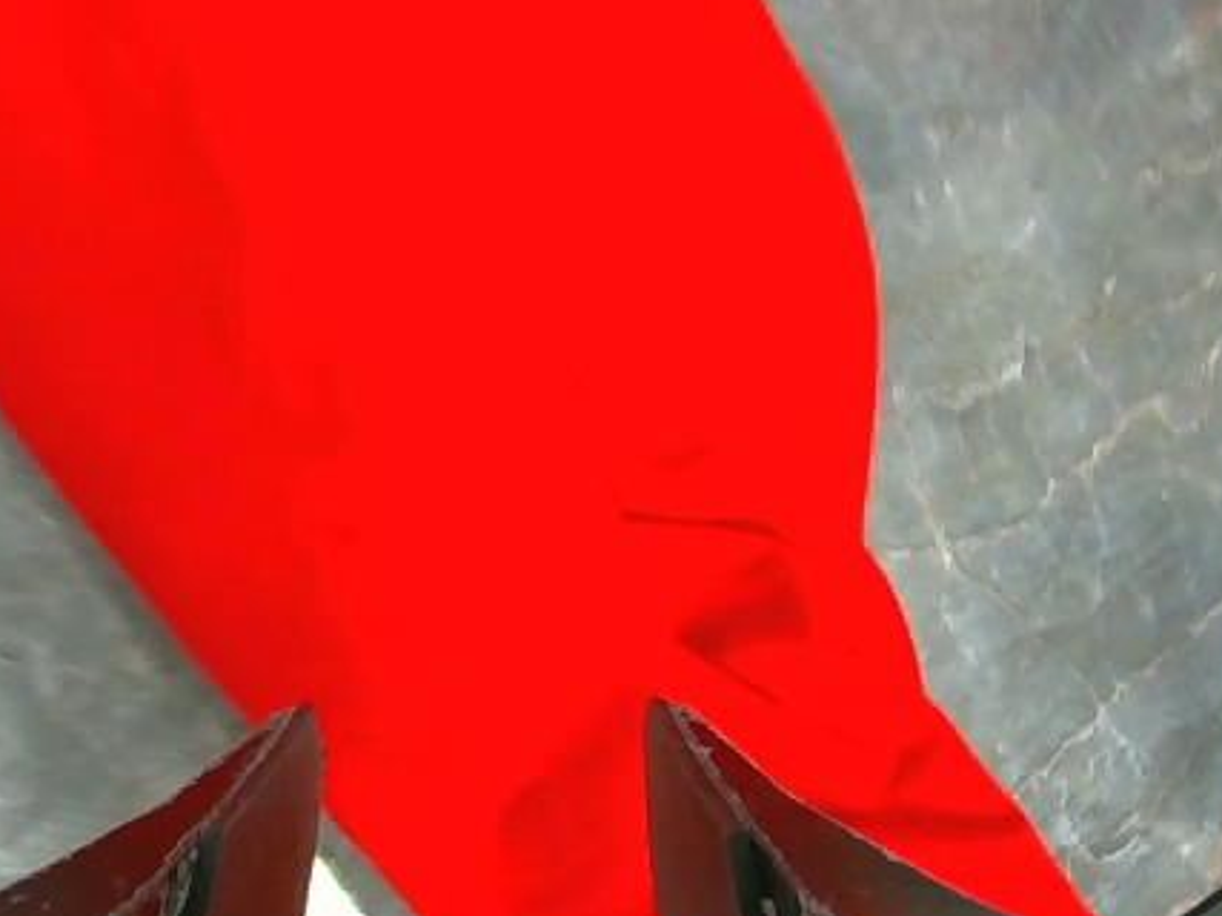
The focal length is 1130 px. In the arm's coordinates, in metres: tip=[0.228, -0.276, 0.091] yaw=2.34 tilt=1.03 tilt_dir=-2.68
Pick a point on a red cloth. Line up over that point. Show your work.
Red cloth: at (402, 261)
Where the gripper would land: (293, 718)
Error right in the picture ≈ 0.016 m
Error up in the picture ≈ 0.091 m
Picture right, in the arm's axes = (cos(yaw), sin(yaw)) = (cos(2.34), sin(2.34)) = (-0.696, 0.718)
Picture up, in the arm's axes = (-sin(yaw), cos(yaw)) = (-0.718, -0.696)
Move = error right × picture right + error up × picture up = 0.016 × (-0.696, 0.718) + 0.091 × (-0.718, -0.696) = (-0.076, -0.052) m
Goal = tip + move = (0.228, -0.276) + (-0.076, -0.052) = (0.152, -0.328) m
Length of the move = √((-0.076)² + (-0.052)²) = 0.092 m
Lined up before moving (within 0.02 m)? 0.092 ≥ 0.02, so no
